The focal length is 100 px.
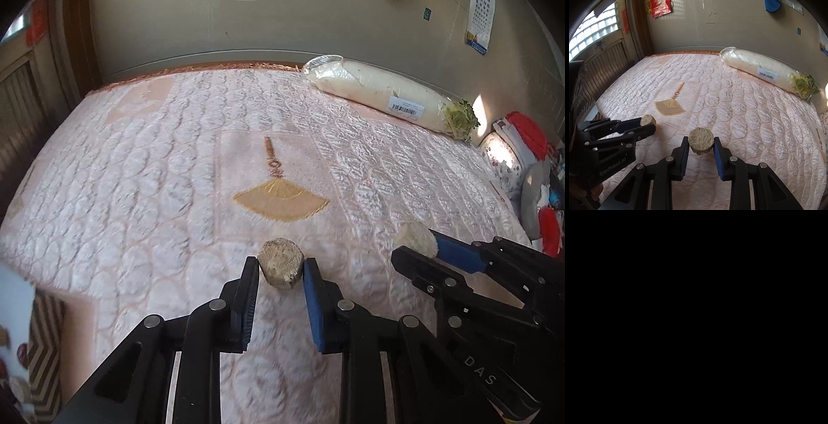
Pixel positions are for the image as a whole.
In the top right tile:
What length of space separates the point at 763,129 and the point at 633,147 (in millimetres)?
191

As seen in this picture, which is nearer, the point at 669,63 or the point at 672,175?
the point at 672,175

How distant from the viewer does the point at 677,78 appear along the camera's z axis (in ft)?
0.874

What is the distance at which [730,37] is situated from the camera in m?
0.437

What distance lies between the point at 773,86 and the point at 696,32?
1.815 ft

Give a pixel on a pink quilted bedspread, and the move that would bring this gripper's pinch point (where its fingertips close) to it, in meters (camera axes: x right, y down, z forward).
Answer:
(731,113), offset (0.057, -0.039, 0.045)

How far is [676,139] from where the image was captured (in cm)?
15.2

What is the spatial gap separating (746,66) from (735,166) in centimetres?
26.1

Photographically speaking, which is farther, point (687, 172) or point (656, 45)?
point (656, 45)

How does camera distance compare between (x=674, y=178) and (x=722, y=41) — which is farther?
(x=722, y=41)

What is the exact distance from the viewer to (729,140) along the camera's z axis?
14.3 centimetres

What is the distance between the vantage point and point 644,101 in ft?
0.718

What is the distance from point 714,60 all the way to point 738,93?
0.653ft

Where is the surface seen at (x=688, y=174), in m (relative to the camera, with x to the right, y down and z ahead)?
(-0.014, 0.081, 0.117)

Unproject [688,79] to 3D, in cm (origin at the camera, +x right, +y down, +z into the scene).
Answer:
(-2.9, -9.5, 25.6)

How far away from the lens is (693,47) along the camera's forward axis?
555 mm

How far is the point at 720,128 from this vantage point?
0.158m

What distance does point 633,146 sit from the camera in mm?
85
